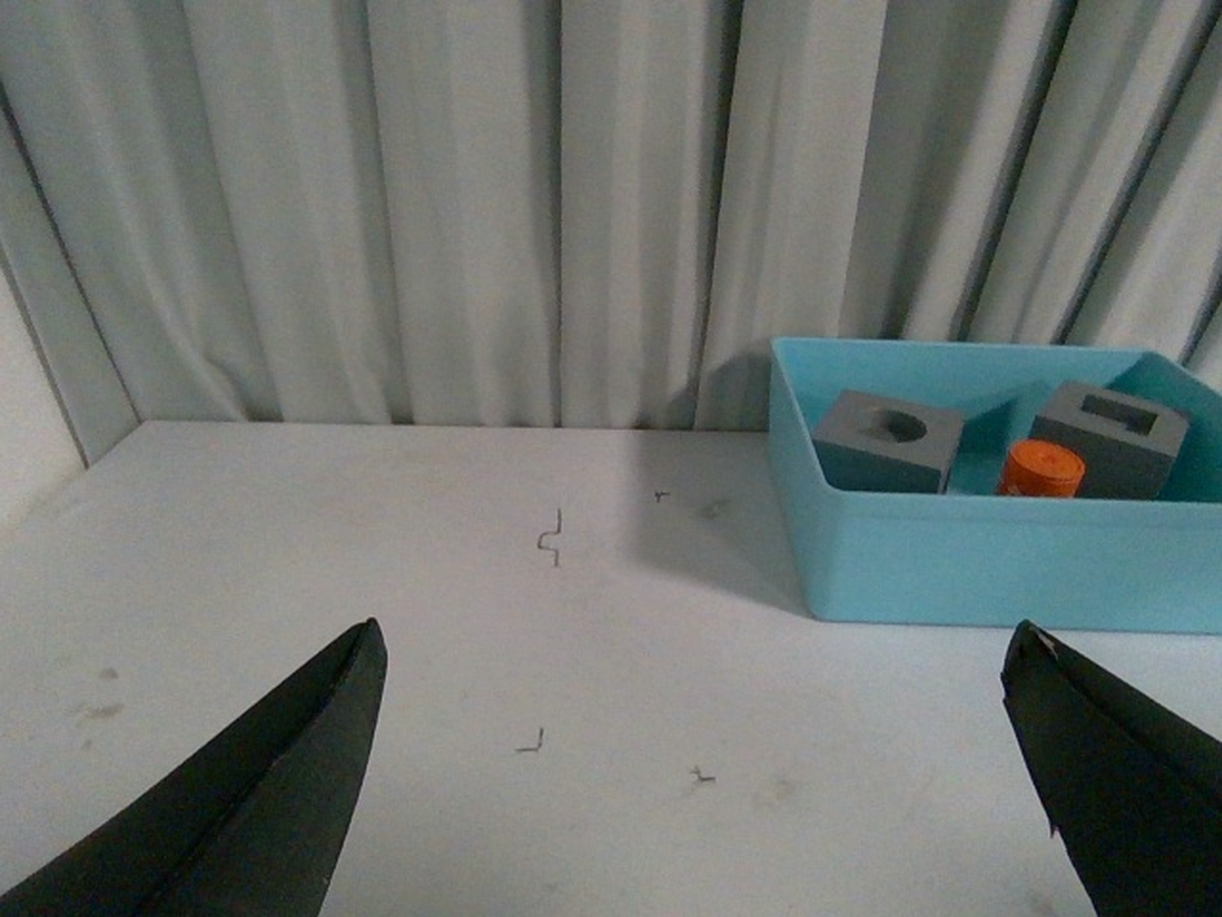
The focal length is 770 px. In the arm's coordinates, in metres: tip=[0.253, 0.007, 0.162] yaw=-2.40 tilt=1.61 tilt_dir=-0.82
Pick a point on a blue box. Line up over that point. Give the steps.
Blue box: at (898, 581)
Spot straight below the gripper: below the picture
Error right in the picture ≈ 0.172 m
Error up in the picture ≈ 0.296 m
Picture right, in the arm's axes = (cos(yaw), sin(yaw)) = (cos(-2.40), sin(-2.40)) = (-0.737, -0.675)
Picture up, in the arm's axes = (-sin(yaw), cos(yaw)) = (0.675, -0.737)
Move = error right × picture right + error up × picture up = 0.172 × (-0.737, -0.675) + 0.296 × (0.675, -0.737) = (0.073, -0.334) m
Goal = tip + move = (0.253, 0.007) + (0.073, -0.334) = (0.326, -0.327) m
Distance to move = √(0.073² + (-0.334)²) = 0.342 m
Lined up already (within 0.02 m)? 0.342 ≥ 0.02, so no
